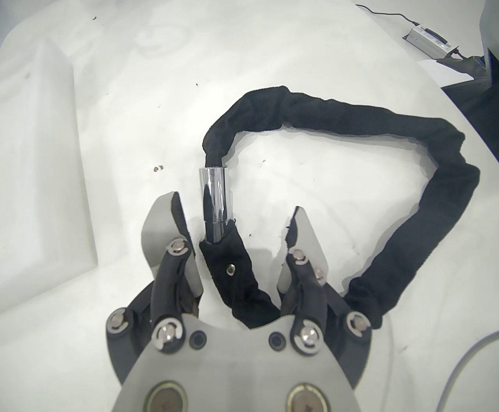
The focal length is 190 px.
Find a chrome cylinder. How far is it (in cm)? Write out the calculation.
Position in the image: (217, 215)
Edge pixels: (213, 167), (220, 240)
Size in pixels = sqrt((220 - 213)**2 + (240 - 167)**2) = 73 px
True size ~ 4.7 cm
Distance = focal length * true size / size in pixels = 190 * 4.7 / 73 = 12.2 cm
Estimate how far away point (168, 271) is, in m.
0.078
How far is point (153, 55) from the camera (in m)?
0.224
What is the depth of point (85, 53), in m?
0.247
